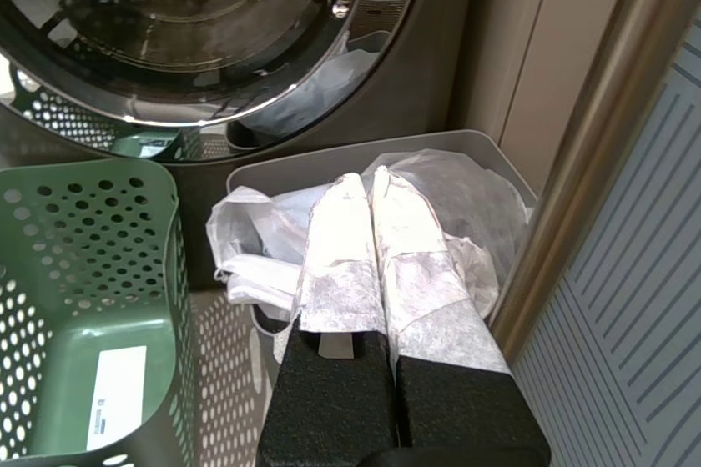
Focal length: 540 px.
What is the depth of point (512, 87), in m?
0.665
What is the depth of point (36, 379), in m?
0.763
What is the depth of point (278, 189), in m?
0.714
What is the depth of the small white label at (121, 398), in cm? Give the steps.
Real size: about 7.5 cm
Edges: (93, 395), (143, 401)
Size in pixels = sqrt((143 - 93)^2 + (401 - 395)^2) = 50 px
Depth = focal length * real size / size in pixels = 540 * 7.5 / 50 = 81.0 cm
